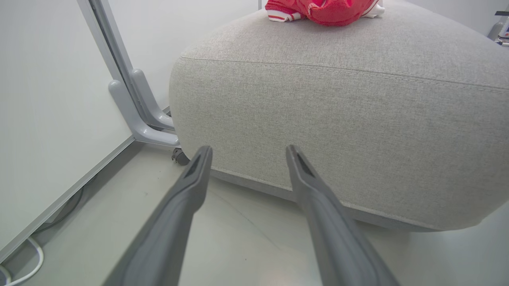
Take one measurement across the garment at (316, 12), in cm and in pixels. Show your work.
Real size ≈ 18.6 cm
Opposite edges: (267, 12), (383, 12)
Apparent size = 383 - 267 = 116 px
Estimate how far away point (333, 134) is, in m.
0.253
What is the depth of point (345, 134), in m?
0.247
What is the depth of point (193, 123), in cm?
34.3
